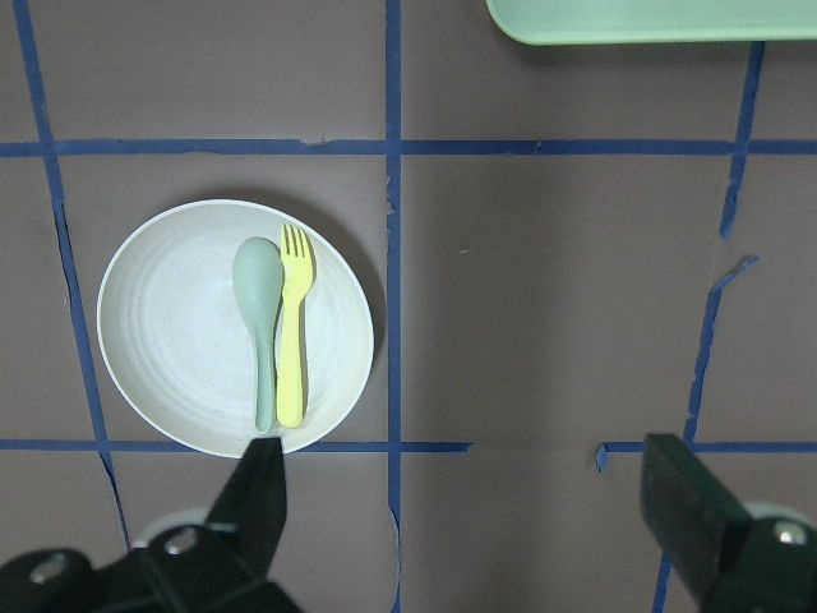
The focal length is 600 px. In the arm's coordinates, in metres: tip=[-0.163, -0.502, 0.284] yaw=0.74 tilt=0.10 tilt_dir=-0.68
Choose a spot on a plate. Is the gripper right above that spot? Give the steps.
Plate: at (174, 339)
Where the gripper would land: (437, 239)
Gap right in the image ~ -0.200 m
Gap up in the image ~ -0.073 m
Image right, in the arm's axes = (cos(yaw), sin(yaw)) = (cos(0.74), sin(0.74)) = (0.738, 0.674)
Image up, in the arm's axes = (-sin(yaw), cos(yaw)) = (-0.674, 0.738)
Move = gap right * image right + gap up * image up = -0.200 * (0.738, 0.674) + (-0.073) * (-0.674, 0.738) = (-0.098, -0.189) m
Target = tip + move = (-0.163, -0.502) + (-0.098, -0.189) = (-0.261, -0.691) m
Length of the move = sqrt((-0.098)**2 + (-0.189)**2) = 0.213 m
Lined up (within 0.02 m)? 0.213 >= 0.02, so no
